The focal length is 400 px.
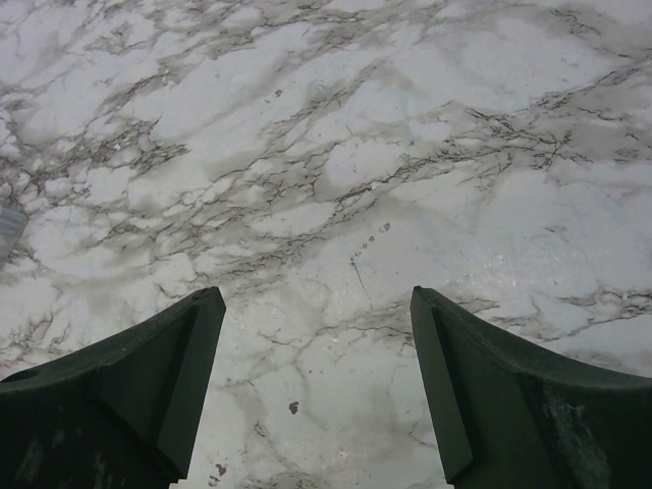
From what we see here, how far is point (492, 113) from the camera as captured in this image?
1.019 feet

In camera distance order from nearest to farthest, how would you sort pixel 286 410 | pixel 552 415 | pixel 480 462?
pixel 552 415 < pixel 480 462 < pixel 286 410

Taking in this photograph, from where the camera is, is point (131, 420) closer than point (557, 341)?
Yes

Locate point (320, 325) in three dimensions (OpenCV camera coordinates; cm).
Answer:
(-0.7, 6.1, 31.5)

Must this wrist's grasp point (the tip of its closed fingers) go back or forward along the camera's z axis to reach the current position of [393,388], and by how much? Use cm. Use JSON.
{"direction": "forward", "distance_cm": 14.1}

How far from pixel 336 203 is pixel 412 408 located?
0.549 ft

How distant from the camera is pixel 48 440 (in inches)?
2.38

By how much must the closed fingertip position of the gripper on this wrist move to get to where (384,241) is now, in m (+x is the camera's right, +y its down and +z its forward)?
(0.049, -0.024, 0.165)

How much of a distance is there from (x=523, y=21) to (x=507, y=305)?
0.749 feet

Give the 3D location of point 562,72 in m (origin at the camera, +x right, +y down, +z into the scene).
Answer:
(0.179, -0.133, 0.302)

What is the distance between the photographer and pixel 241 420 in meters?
0.318

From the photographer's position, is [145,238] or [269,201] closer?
[269,201]

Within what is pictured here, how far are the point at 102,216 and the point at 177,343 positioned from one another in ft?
1.162

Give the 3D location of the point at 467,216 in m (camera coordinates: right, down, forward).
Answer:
(0.104, -0.023, 0.300)

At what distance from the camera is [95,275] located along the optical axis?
1.280 ft

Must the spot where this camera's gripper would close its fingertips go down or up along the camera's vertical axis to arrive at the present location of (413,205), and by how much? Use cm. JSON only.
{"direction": "up", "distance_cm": 5.3}

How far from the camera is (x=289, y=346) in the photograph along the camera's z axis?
1.046 feet

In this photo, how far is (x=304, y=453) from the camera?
0.299 metres

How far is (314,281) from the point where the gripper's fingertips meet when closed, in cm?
17.5

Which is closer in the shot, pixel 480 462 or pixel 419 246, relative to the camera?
pixel 480 462

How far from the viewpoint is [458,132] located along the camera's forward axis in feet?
1.033

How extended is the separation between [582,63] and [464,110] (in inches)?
3.58

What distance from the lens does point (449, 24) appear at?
0.336m

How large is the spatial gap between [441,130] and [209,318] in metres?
0.253

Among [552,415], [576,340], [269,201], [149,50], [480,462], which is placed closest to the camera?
[552,415]

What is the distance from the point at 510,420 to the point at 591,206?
0.871 ft

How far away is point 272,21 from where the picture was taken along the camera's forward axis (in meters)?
0.392
